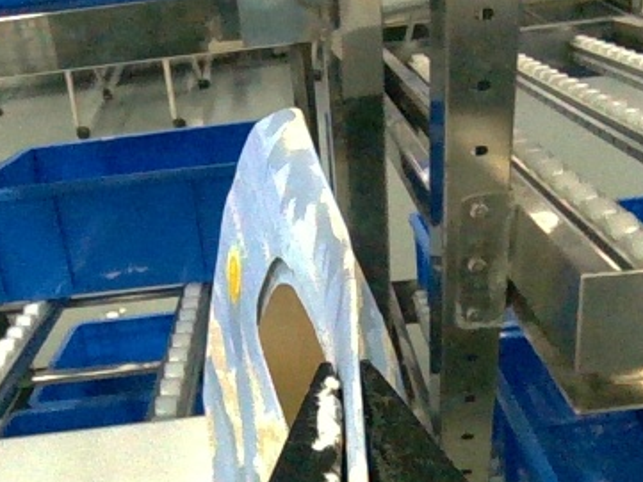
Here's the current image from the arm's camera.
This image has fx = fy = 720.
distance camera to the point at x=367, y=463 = 0.08 m.
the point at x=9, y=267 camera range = 1.00 m.
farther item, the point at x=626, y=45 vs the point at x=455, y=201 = The point at x=626, y=45.
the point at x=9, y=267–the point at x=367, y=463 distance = 1.02 m.
